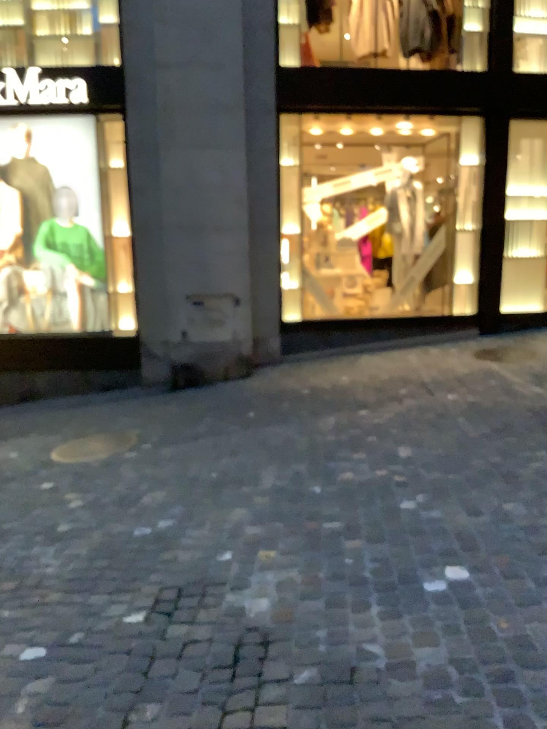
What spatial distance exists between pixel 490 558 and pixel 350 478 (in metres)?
1.25

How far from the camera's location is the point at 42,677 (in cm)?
217

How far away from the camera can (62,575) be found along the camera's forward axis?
115 inches

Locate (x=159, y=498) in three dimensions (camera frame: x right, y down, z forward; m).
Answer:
(-0.69, 0.87, 3.80)

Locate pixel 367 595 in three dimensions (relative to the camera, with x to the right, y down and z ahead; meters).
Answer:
(0.38, 0.94, 2.44)

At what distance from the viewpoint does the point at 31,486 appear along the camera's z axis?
4.33 m

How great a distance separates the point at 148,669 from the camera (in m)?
2.15

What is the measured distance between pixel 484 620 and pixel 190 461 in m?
2.66

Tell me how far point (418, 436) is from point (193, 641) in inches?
99.8

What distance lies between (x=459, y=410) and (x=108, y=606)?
319cm

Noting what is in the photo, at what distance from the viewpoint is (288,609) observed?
241cm

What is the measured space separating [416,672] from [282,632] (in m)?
0.52

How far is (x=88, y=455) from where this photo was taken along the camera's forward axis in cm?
496

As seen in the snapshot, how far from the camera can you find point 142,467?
448 cm

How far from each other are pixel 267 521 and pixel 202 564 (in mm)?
512

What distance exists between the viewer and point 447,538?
2820mm

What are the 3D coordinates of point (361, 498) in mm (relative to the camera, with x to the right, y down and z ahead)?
(495, 785, 3426)

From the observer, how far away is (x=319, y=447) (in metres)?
4.45
